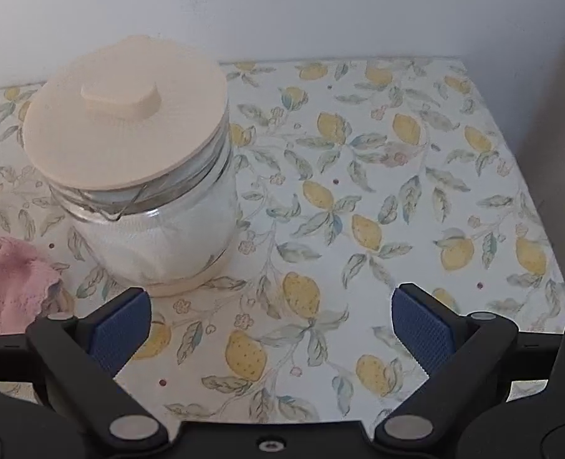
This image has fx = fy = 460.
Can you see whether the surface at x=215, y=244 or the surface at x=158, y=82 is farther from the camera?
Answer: The surface at x=215, y=244
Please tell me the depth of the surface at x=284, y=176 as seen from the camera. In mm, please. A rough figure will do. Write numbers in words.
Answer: Four hundred seventy-eight millimetres
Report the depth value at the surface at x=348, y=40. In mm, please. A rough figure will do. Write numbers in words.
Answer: Five hundred sixty-eight millimetres
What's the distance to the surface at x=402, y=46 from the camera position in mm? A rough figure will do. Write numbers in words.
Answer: Five hundred seventy-nine millimetres
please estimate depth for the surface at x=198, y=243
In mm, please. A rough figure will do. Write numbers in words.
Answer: Three hundred fifty-five millimetres
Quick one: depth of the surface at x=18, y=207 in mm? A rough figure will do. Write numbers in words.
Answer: Four hundred forty-eight millimetres
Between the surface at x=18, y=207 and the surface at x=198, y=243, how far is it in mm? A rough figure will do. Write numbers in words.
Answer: Two hundred forty-three millimetres
